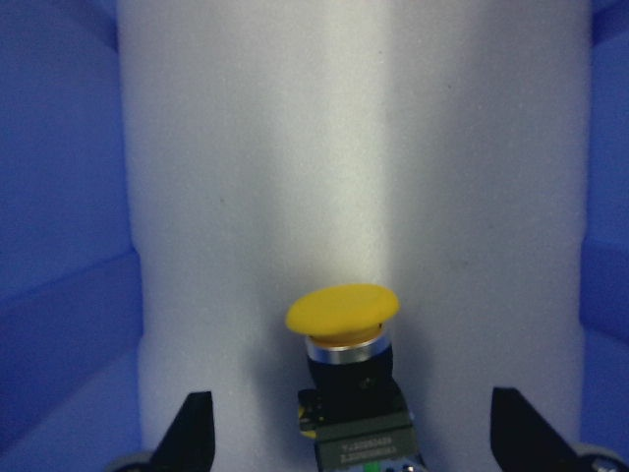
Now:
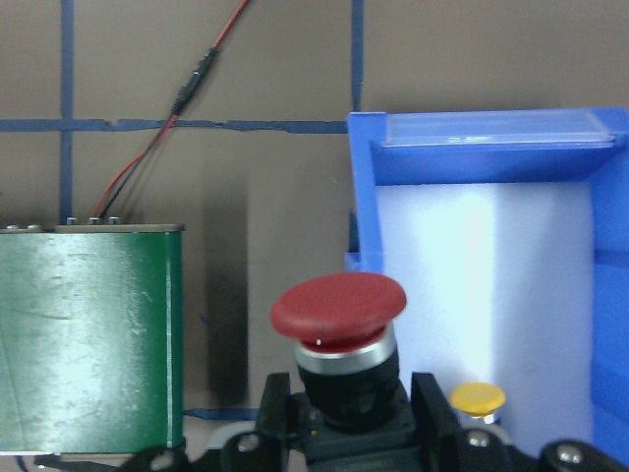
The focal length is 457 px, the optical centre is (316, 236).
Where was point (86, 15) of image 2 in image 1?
out of view
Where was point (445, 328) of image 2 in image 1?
[290, 178]
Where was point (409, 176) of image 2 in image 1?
out of view
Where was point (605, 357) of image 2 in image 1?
[615, 228]
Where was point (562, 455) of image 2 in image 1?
on the gripper
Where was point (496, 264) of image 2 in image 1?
[395, 41]
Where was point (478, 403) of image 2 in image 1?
[341, 323]
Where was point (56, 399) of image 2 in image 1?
out of view
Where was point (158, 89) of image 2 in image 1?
out of view
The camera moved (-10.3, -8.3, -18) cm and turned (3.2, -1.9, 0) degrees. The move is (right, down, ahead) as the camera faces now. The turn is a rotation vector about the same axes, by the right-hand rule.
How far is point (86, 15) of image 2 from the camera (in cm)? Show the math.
Same point in image 1: out of view, so can't triangulate
Estimated depth: about 37.2 cm
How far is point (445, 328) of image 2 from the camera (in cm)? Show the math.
Same point in image 1: (290, 178)
Lens distortion: small
With the camera's turn undone = (290, 178) rotated by (-3.2, 1.9, 0) degrees = (305, 204)
Parallax in x = 305 - 445 = -140 px
Pixels from centre = 305 - 316 = -11 px
Depth = (focal length * move right - pixels from centre * move ahead) / parallax = (457 * (-10.3) - (-11) * (-18)) / (-140) = (-4707.1 - 198) / (-140) = -4905.1 / (-140) = 35.0 cm
